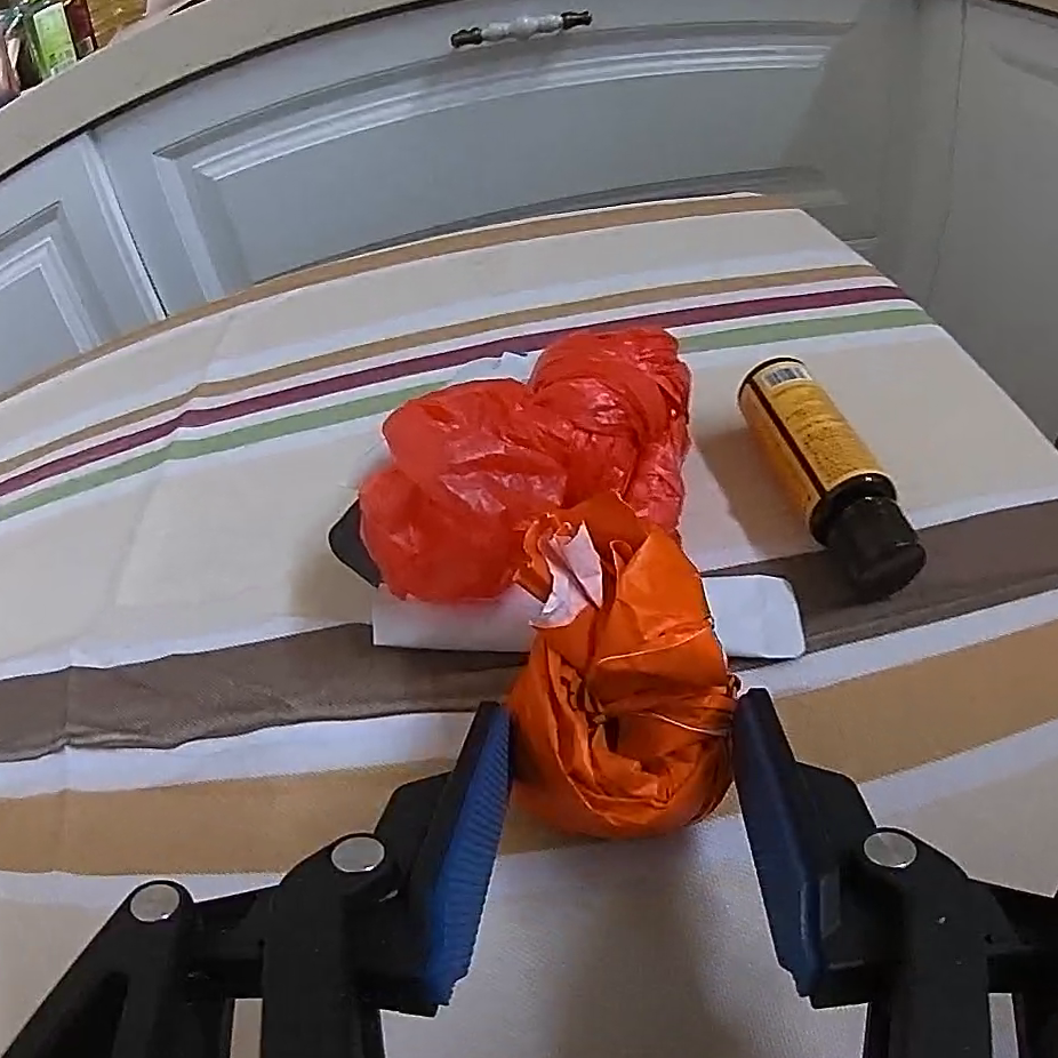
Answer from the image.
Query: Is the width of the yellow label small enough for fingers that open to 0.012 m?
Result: No
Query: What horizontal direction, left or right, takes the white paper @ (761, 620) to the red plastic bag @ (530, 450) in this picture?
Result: left
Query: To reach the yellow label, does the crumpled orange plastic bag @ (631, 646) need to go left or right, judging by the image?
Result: right
